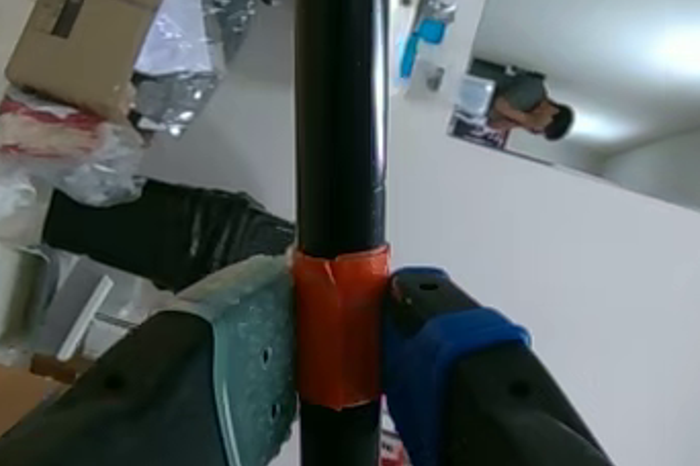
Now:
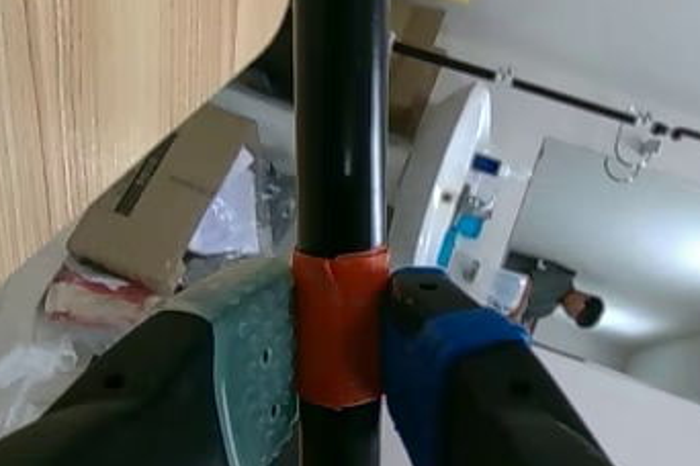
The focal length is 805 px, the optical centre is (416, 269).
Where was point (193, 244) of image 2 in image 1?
[140, 65]
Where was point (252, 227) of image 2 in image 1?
[203, 44]
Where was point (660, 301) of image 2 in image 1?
[632, 104]
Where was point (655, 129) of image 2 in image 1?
out of view
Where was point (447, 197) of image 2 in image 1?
[406, 1]
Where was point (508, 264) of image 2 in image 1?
[473, 70]
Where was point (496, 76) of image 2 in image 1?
out of view
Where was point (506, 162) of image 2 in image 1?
out of view
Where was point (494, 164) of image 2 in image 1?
out of view
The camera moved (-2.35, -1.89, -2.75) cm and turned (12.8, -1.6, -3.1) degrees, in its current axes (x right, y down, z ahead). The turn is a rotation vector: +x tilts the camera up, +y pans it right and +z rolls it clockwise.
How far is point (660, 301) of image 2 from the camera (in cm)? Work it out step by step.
Same point in image 1: (632, 104)
Lens distortion: small
With the camera's turn undone = (632, 104) rotated by (-12.8, 1.6, 3.1) degrees = (656, 298)
Shift in x = 656 − 660 = -4 px, too small to triangulate
Depth by eye ≈ 229.8 cm
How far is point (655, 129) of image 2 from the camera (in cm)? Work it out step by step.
Same point in image 1: out of view, so can't triangulate
Depth by eye ≈ 155.0 cm
